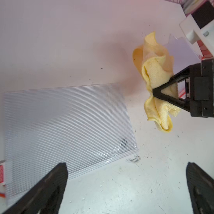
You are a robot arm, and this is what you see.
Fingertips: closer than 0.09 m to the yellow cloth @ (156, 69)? No
